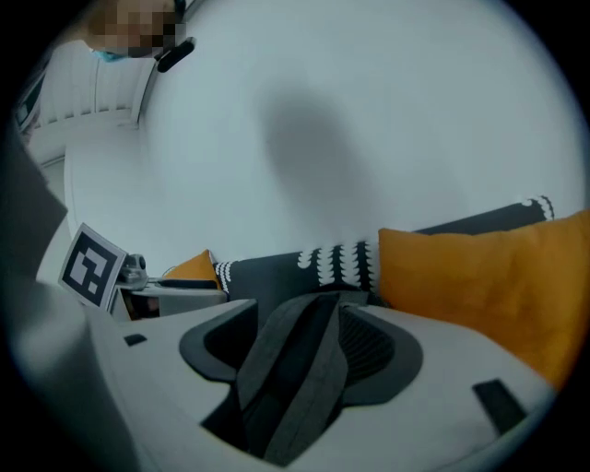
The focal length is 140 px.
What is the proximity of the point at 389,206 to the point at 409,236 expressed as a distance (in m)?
0.113

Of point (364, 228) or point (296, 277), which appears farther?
point (296, 277)

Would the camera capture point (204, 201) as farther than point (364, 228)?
Yes

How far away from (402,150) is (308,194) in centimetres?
26.3

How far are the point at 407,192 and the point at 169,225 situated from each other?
1.653 m

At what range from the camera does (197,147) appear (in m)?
0.537

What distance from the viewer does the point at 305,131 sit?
1.063 feet

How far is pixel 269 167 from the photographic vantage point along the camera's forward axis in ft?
1.354

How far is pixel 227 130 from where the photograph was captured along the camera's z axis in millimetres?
432

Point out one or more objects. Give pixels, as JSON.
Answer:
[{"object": "grey strap", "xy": [316, 392]}]

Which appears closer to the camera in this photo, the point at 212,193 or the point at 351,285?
the point at 351,285

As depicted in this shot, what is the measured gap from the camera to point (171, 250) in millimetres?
1212

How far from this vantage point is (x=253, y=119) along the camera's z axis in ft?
1.221

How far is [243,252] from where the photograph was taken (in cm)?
62.8

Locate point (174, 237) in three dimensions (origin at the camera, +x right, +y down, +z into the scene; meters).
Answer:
(-1.136, 0.033, 1.063)

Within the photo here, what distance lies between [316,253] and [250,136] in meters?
0.441

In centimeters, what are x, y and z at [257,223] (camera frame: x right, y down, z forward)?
(-14.7, -4.0, 52.1)

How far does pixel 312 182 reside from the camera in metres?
0.369
